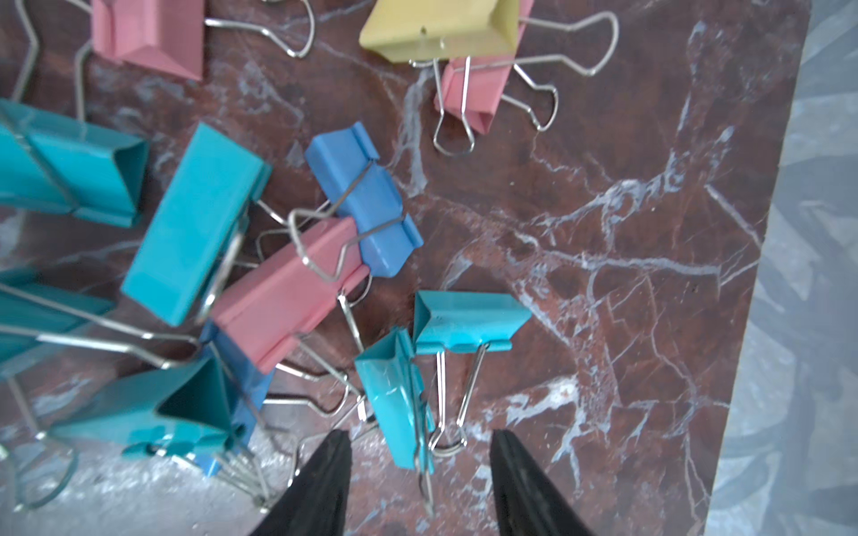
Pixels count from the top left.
Teleop check — nudging the hand 3.9 centimeters forward, would it still be short of the teal clip at (395, 399)?
Answer:
Nope
To get my fingers lined up with the teal clip at (395, 399), which way and how far do I move sideways in cm? Use signs: + is right.
Answer:
-1.0
